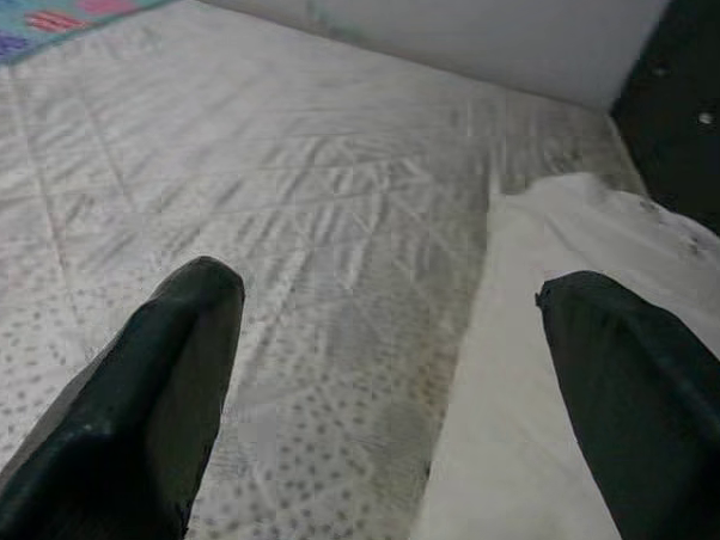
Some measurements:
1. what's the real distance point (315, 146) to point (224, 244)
Roughly 309 mm in a straight line.
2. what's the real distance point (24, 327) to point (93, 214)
Roughly 187 mm in a straight line.
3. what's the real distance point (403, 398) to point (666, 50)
Roughly 991 mm in a straight line.
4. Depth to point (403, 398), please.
Roughly 509 mm.
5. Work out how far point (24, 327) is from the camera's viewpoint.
Depth: 480 mm.
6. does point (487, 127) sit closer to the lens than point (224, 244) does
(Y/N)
N
